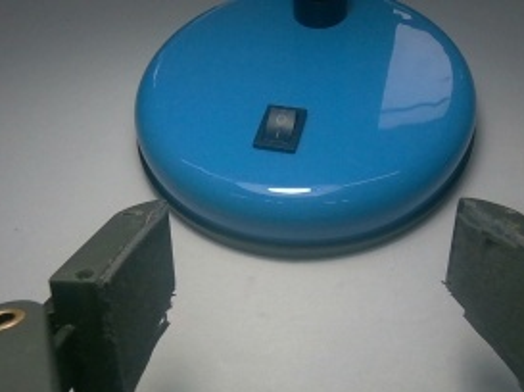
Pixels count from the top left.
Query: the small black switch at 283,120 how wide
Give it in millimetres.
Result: 15 mm
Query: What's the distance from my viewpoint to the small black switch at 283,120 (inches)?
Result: 5.9 in
